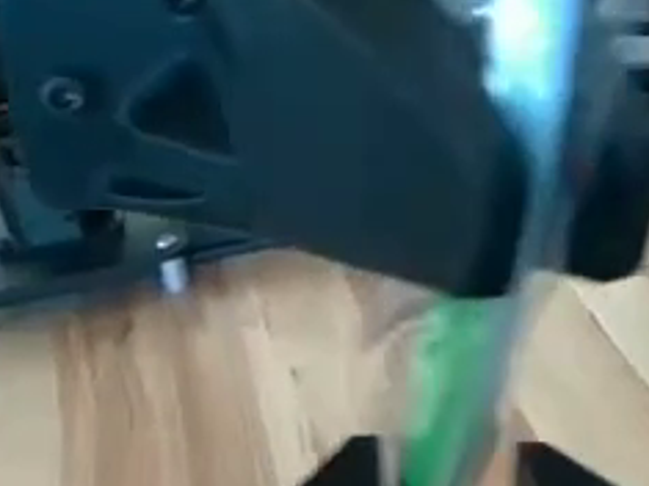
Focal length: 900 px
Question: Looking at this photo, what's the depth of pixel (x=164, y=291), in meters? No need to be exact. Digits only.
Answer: 0.46

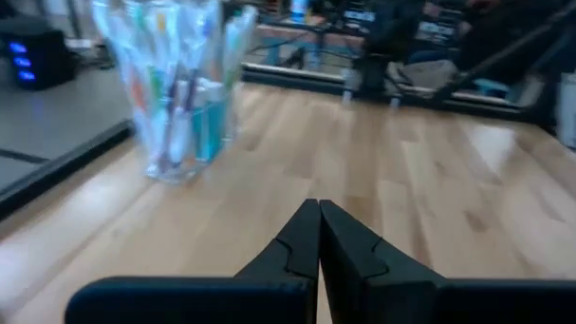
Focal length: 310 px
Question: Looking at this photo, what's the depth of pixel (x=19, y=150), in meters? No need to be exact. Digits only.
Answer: 1.69

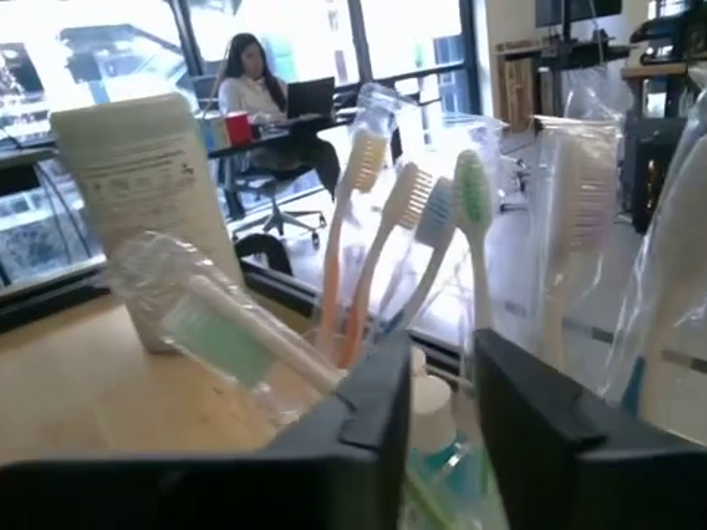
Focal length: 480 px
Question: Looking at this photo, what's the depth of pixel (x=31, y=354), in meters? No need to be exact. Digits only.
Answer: 0.50

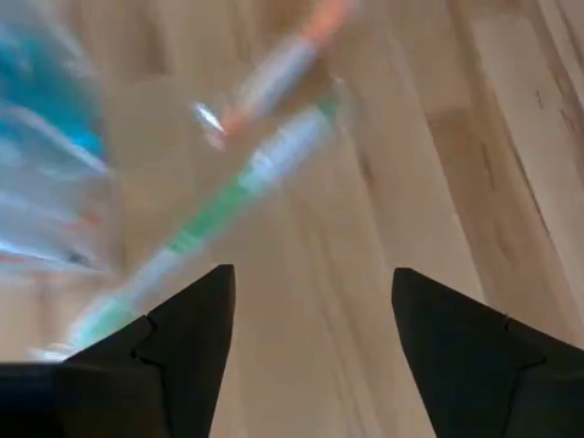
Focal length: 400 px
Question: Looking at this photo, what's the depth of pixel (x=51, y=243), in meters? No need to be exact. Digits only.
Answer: 0.21

